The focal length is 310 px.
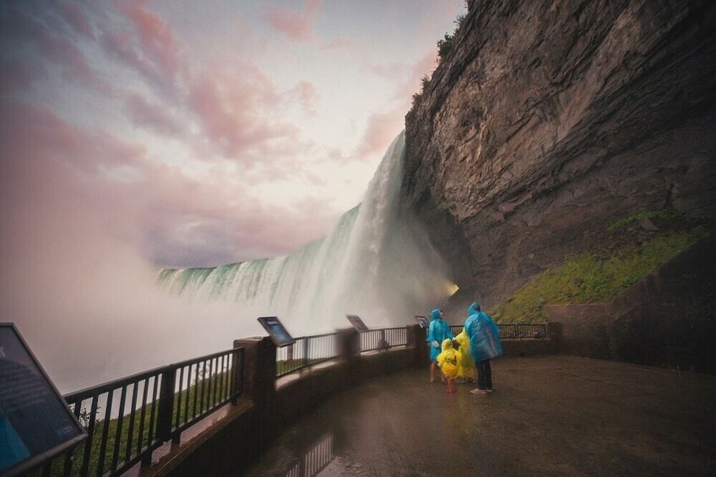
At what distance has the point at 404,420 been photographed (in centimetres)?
524

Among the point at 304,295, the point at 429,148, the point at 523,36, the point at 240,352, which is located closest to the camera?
the point at 240,352

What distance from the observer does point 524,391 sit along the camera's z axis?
6.97 m

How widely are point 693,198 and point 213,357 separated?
17316 mm

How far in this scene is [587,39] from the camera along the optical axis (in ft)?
46.3

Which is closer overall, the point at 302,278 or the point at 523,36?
the point at 523,36

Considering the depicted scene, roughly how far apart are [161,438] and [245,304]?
125 ft

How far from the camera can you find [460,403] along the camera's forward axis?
20.2ft

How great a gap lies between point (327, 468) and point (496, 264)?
20.9 m

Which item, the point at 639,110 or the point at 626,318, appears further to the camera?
the point at 639,110

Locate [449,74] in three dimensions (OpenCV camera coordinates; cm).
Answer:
(663, -1185, 2216)

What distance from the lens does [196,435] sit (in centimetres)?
327

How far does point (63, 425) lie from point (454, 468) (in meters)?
3.68

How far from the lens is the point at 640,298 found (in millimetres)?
9922

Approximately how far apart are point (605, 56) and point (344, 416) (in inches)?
701

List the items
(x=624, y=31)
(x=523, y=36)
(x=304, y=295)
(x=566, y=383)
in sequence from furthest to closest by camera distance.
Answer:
1. (x=304, y=295)
2. (x=523, y=36)
3. (x=624, y=31)
4. (x=566, y=383)

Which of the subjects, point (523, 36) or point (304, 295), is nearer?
point (523, 36)

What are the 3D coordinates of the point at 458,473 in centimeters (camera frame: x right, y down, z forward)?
(113, 263, 343)

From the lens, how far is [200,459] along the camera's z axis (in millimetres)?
3082

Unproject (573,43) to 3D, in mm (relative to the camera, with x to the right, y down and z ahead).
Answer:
(10412, -9413, 14781)

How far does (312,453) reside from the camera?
13.6ft

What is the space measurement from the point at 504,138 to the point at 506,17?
693cm

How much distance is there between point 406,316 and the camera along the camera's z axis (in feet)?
109
